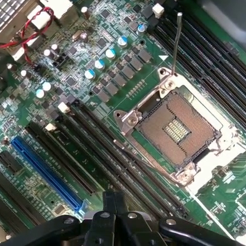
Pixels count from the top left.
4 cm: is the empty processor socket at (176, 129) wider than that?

yes

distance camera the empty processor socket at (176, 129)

20.2 cm

